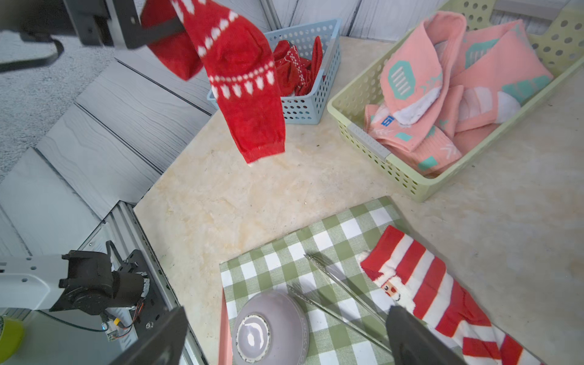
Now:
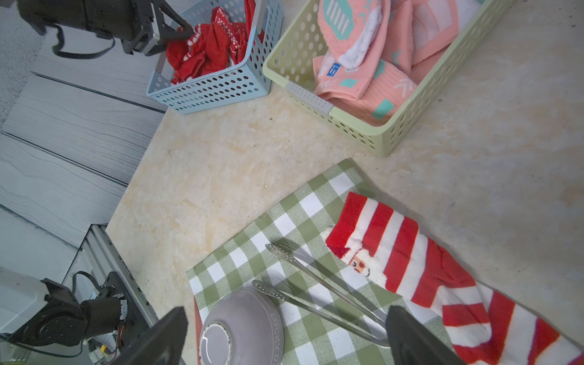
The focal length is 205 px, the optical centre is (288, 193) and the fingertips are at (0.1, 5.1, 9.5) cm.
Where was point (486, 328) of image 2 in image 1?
[497, 363]
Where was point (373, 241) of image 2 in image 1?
[406, 272]
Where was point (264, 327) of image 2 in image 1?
[294, 328]
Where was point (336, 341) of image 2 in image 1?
[360, 353]
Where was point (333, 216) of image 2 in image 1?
[369, 242]
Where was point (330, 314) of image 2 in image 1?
[357, 328]
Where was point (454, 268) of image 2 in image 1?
[474, 308]
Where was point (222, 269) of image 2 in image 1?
[255, 269]
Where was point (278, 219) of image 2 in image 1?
[317, 235]
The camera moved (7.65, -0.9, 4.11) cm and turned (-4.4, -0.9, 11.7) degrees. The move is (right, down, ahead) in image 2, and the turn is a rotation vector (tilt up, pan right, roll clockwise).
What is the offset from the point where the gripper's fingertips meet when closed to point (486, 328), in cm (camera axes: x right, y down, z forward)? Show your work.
Match in image 1: (497, 363)
Lens distortion: small
Without the rotation = (497, 363) rotated by (4.4, 0.9, -11.7) degrees = (521, 297)
Disparity in x = 521 - 486 = 35 px
Pixels from centre = 521 - 288 = 233 px
Depth = (focal length × move right - pixels from centre × move ahead) / disparity = (205 × 7.65 - 233 × 4.11) / 35 = (1568.25 - 957.63) / 35 = 610.62 / 35 = 17.4 cm
Right of the camera ≈ 16.9 cm
Down from the camera ≈ 10.6 cm
Offset = (right, down, depth) - fingertips = (16.9, 10.6, 17.4) - (0.1, 5.1, 9.5) = (16.8, 5.5, 7.9) cm
Between the fingers? no
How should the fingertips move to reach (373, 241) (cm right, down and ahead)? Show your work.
Match in image 1: (406, 272)
Lens distortion: small
Without the rotation = (406, 272) rotated by (4.4, 0.9, -11.7) degrees = (420, 230)
Disparity in x = 420 - 373 = 47 px
Pixels from centre = 420 - 288 = 132 px
Depth = (focal length × move right - pixels from centre × move ahead) / disparity = (205 × 7.65 - 132 × 4.11) / 47 = (1568.25 - 542.52) / 47 = 1025.73 / 47 = 21.8 cm
Right of the camera ≈ 9.2 cm
Down from the camera ≈ 4.8 cm
Offset = (right, down, depth) - fingertips = (9.2, 4.8, 21.8) - (0.1, 5.1, 9.5) = (9.1, -0.3, 12.3) cm
Between the fingers? no
